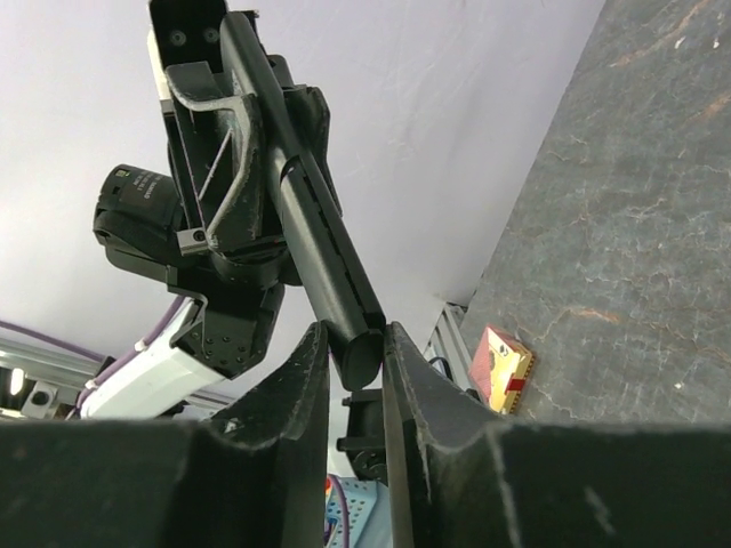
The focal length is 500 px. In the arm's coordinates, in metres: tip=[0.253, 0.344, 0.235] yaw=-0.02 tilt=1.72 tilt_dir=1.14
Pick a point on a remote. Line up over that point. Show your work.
Remote: pixel (321, 257)
Spot straight below the gripper: right of the picture
Offset right in the picture ≈ 0.017 m (measured in the arm's xy plane; from this camera angle, the point appears left of the landing spot)
Offset up in the picture ≈ 0.004 m
Picture right, in the arm's axes = (cos(yaw), sin(yaw)) = (cos(-0.02), sin(-0.02)) = (1.000, -0.020)
Picture up, in the arm's axes = (-sin(yaw), cos(yaw)) = (0.020, 1.000)
Move = offset right * picture right + offset up * picture up = 0.017 * (1.000, -0.020) + 0.004 * (0.020, 1.000) = (0.017, 0.004) m
New position = tip + move = (0.253, 0.344) + (0.017, 0.004) = (0.270, 0.348) m
Distance to move = sqrt(0.017^2 + 0.004^2) = 0.017 m
Lined up before moving (within 0.02 m)? 0.017 < 0.02, so yes
